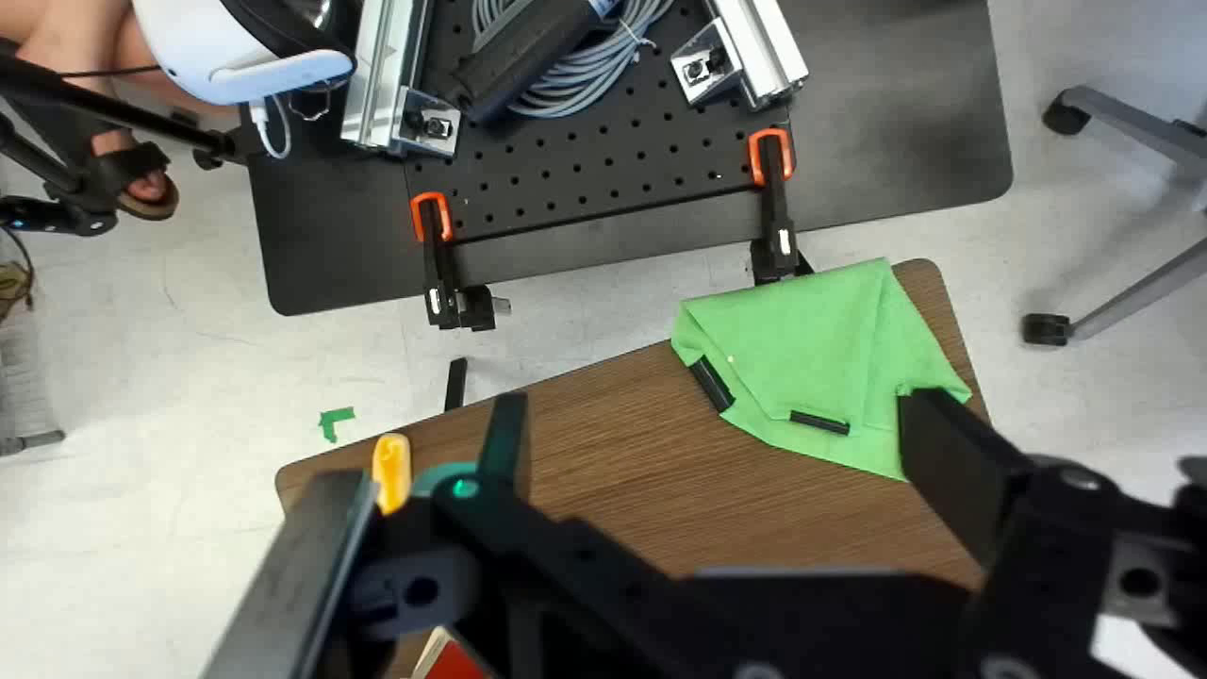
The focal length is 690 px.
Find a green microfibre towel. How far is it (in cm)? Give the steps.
Location: (818, 345)
Opposite edges: (767, 285), (892, 478)
Apparent size = sqrt((892 - 767)**2 + (478 - 285)**2) = 230 px
Real size ~ 19.4 cm
Distance from the camera = focal length * real size / apparent size = 690 * 19.4 / 230 = 58.2 cm
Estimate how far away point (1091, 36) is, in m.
1.174
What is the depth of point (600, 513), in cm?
62.4
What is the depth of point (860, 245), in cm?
124.1
